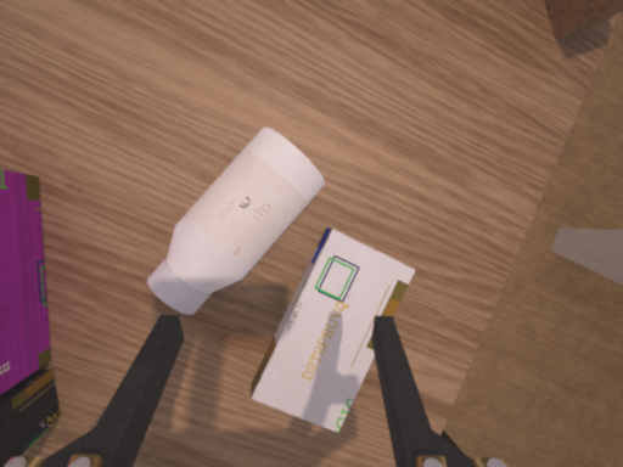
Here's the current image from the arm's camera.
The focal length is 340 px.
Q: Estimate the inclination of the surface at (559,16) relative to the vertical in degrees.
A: 0
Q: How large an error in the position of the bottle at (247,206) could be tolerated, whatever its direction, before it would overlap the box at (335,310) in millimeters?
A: 20
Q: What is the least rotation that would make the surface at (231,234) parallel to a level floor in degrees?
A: 8
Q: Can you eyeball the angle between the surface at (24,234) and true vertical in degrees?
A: 0
